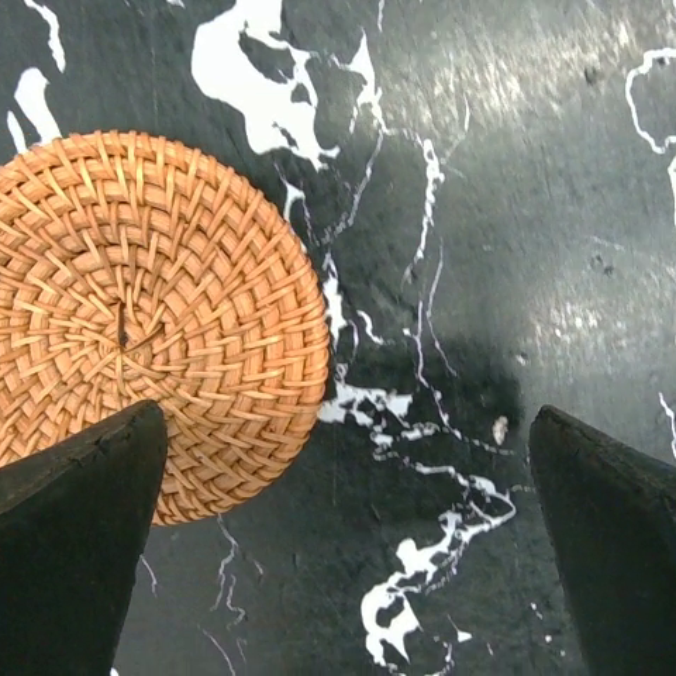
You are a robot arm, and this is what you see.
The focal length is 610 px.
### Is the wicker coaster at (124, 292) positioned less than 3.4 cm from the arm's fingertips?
Nope

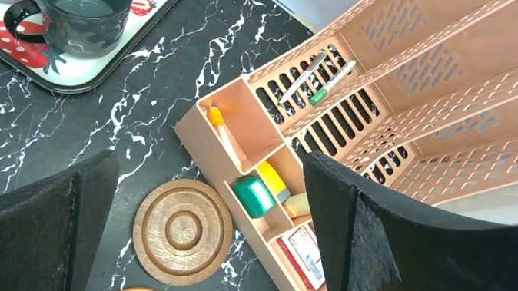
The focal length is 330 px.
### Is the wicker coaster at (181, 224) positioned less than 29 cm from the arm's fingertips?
Yep

